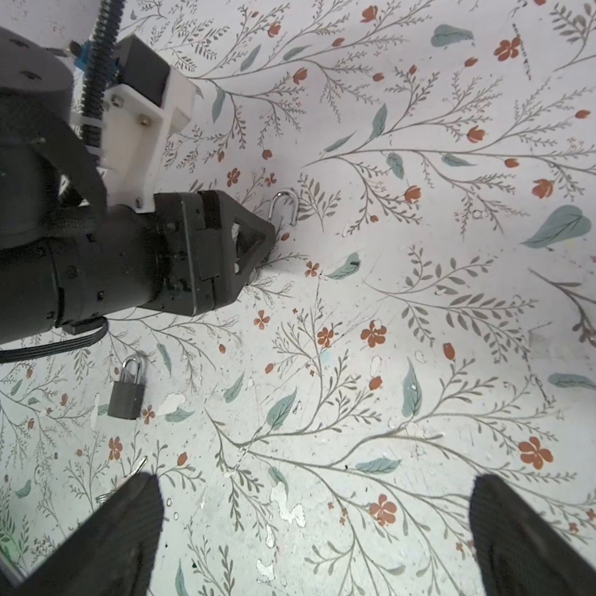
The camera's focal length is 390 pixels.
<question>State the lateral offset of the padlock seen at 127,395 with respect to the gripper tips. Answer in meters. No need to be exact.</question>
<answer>For the padlock seen at 127,395: 0.16 m left.</answer>
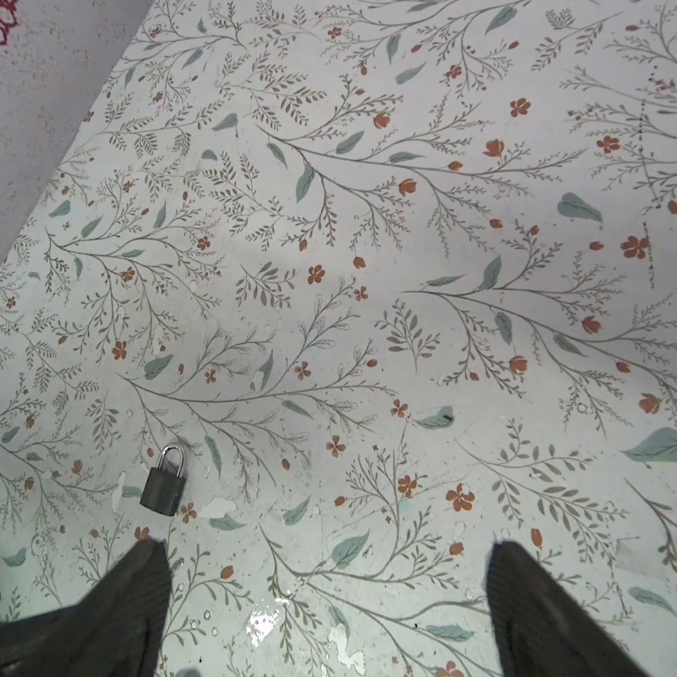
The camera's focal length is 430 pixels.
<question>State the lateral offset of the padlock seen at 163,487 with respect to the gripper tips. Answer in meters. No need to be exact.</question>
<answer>For the padlock seen at 163,487: 0.13 m left.</answer>
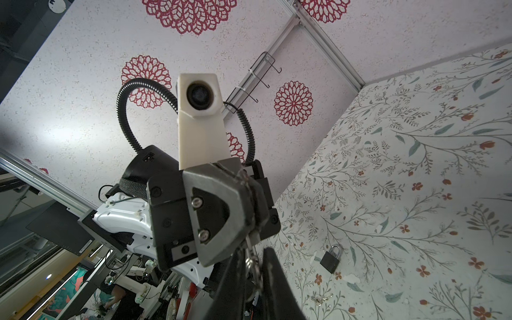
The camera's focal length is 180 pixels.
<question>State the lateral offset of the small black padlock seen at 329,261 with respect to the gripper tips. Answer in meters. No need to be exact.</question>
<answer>For the small black padlock seen at 329,261: 0.15 m right.</answer>
